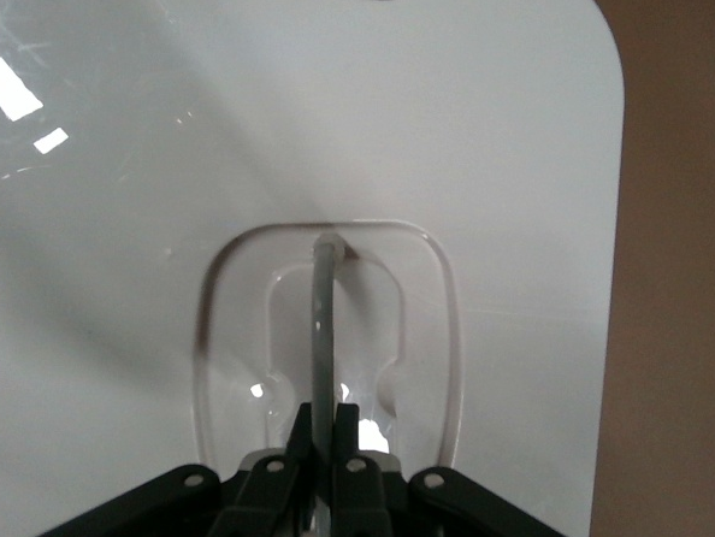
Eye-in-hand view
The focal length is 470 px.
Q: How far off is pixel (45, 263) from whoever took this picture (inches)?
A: approx. 5.8 inches
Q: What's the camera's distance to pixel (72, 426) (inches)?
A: approx. 6.1 inches
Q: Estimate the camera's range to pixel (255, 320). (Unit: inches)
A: approx. 6.4 inches
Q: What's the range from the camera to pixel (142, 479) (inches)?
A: approx. 6.4 inches
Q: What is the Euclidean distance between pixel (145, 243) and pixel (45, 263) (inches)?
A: approx. 1.2 inches
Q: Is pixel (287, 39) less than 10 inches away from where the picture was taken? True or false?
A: true
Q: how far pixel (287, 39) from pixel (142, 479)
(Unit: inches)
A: approx. 6.2 inches
